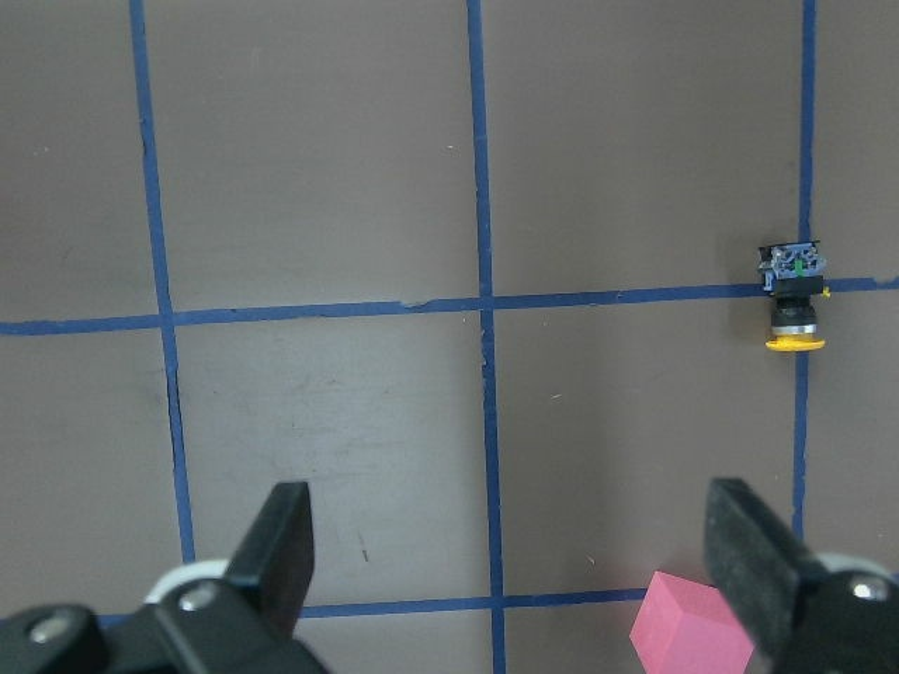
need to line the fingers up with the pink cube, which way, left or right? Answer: right
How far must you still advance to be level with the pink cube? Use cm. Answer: roughly 26.0 cm
